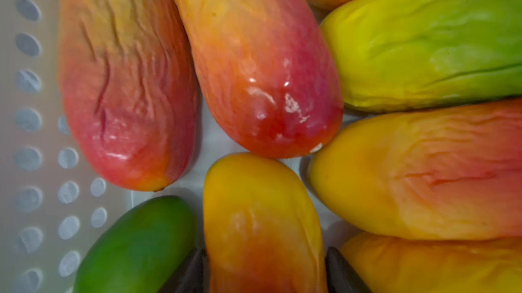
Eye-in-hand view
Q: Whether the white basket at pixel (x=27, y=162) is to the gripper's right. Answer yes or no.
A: no
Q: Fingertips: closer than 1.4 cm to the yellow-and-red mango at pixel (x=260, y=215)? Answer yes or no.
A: no
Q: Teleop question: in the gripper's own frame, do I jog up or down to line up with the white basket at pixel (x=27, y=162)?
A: up
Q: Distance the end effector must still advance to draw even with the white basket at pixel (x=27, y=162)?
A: ~0.008 m
